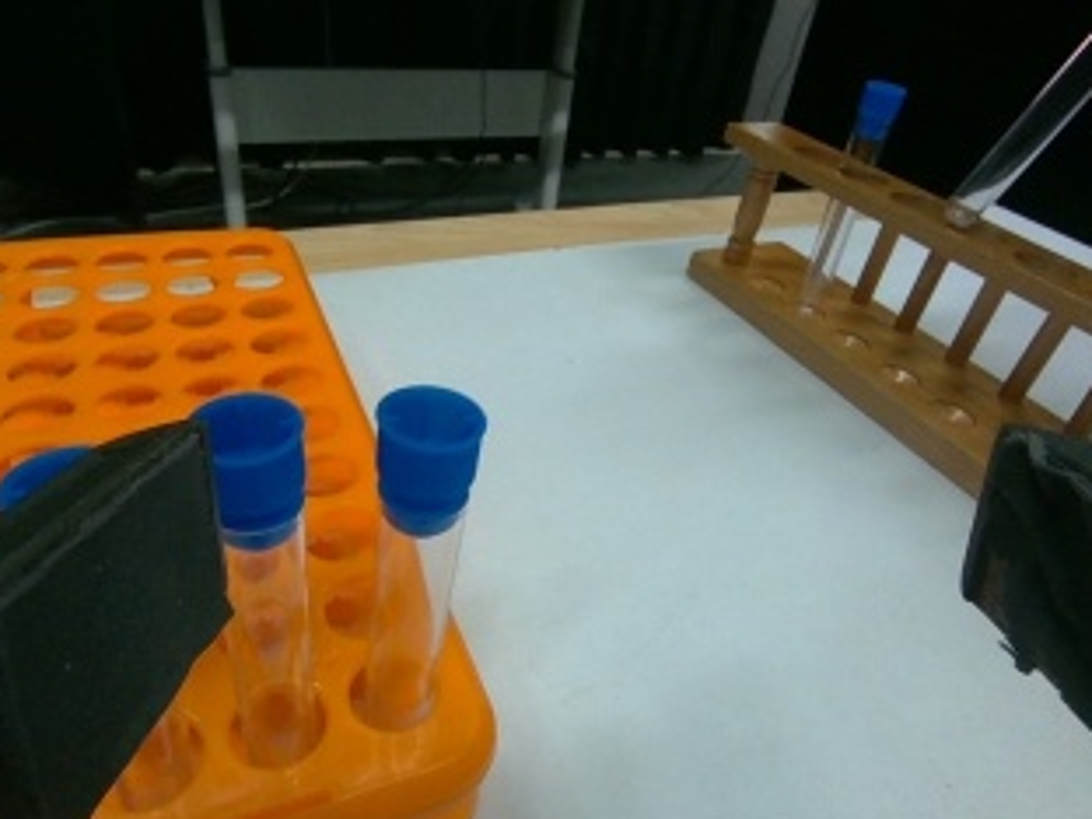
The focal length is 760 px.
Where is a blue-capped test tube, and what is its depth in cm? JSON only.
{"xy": [432, 421], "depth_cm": 11.5}
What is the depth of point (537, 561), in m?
0.249
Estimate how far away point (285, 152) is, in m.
2.045
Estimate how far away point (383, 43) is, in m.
1.833
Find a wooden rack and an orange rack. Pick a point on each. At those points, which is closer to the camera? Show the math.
Wooden rack: at (911, 376), depth ≈ 34.6 cm
Orange rack: at (71, 341), depth ≈ 23.4 cm
Compare the depths: 23.4 < 34.6
Closer to the camera: orange rack
